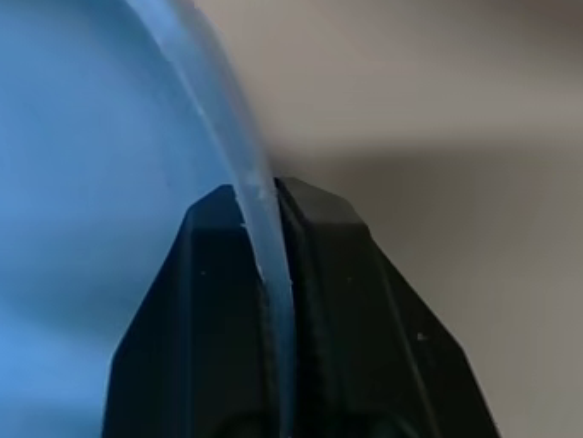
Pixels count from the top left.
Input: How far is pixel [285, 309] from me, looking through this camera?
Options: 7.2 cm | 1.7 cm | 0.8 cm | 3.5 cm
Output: 7.2 cm
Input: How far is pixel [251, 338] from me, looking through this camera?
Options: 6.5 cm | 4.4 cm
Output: 6.5 cm
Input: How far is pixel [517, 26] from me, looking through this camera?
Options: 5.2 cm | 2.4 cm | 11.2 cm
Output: 11.2 cm
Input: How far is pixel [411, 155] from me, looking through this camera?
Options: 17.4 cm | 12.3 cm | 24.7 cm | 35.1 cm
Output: 12.3 cm
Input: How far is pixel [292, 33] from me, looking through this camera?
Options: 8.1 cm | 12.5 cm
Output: 12.5 cm
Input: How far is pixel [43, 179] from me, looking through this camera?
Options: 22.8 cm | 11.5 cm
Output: 11.5 cm
